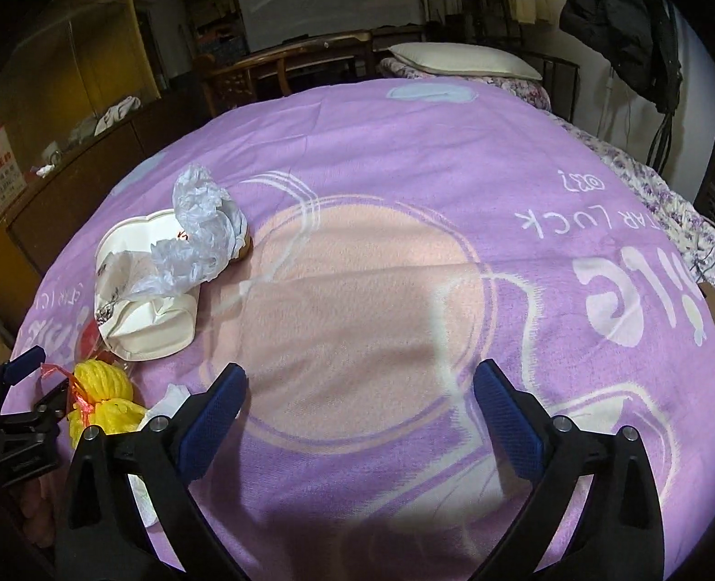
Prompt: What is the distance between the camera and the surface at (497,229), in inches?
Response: 6 in

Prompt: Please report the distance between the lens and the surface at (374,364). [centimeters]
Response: 11 cm

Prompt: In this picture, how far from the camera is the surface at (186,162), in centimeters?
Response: 34 cm

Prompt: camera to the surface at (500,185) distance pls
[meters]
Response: 0.18 m

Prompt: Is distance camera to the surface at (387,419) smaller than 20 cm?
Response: Yes

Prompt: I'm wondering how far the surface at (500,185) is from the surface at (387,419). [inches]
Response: 7 in

